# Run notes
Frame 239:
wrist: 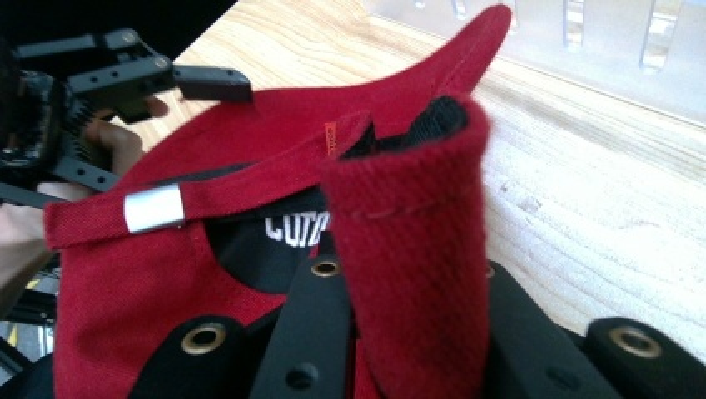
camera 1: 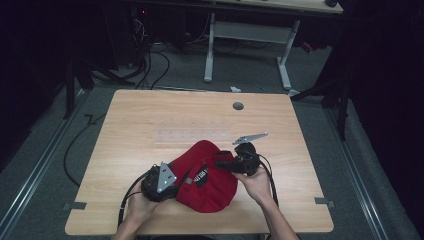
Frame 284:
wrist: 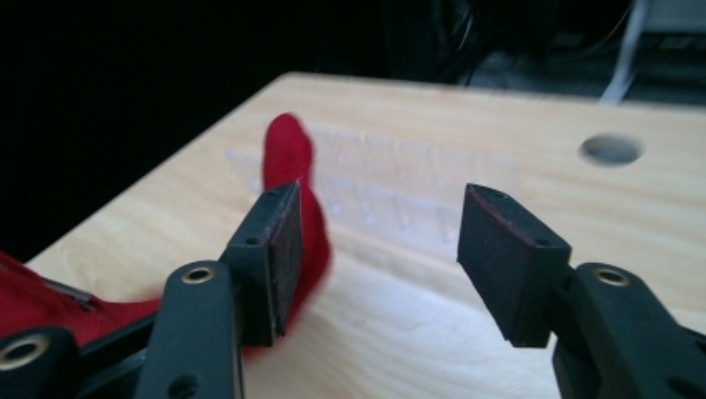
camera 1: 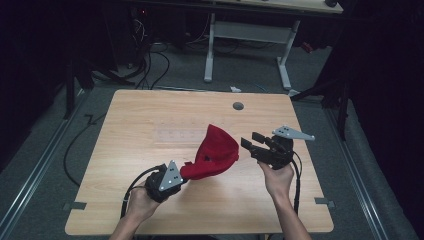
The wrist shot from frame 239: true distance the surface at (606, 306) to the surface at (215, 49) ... 43.1 cm
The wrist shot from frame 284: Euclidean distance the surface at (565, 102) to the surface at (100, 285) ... 57.7 cm
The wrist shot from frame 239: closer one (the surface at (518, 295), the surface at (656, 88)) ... the surface at (518, 295)
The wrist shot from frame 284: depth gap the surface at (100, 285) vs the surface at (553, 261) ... 31.9 cm
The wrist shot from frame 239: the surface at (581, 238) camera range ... 18.1 cm
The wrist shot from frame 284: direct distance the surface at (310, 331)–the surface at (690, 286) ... 27.6 cm
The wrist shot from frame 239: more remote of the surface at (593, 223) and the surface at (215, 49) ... the surface at (215, 49)
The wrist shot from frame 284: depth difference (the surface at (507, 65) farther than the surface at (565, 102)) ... 123.6 cm
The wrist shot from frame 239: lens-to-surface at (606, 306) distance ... 16.4 cm
